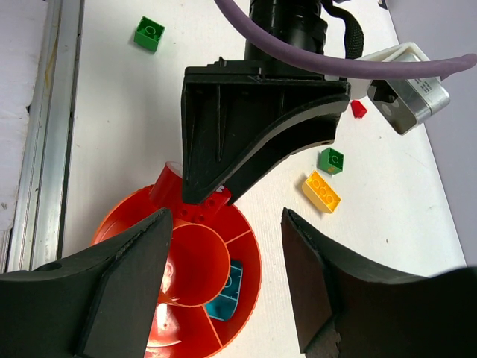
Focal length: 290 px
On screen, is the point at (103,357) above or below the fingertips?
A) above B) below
B
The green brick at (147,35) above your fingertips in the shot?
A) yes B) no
A
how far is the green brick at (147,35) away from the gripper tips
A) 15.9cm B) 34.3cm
B
